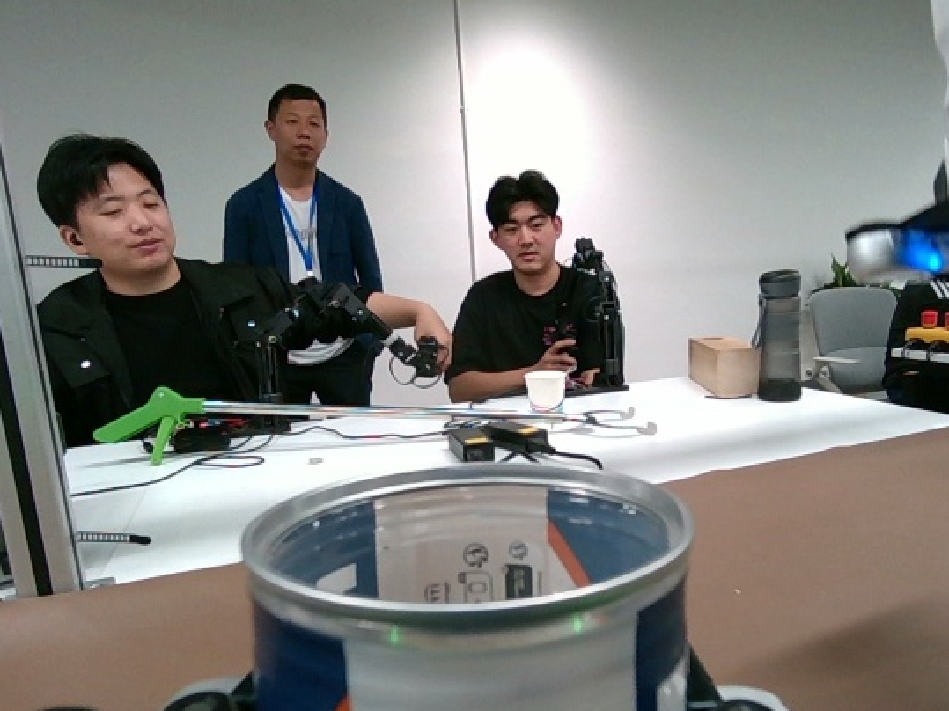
**Question:** Depth estimate for the can @ column 472, row 646, please. Roughly is fine. Don't use digits.
**Answer:** nine centimetres

**Question:** The can @ column 472, row 646: does the gripper go up or down in its camera picture to point straight at it?
**Answer:** up

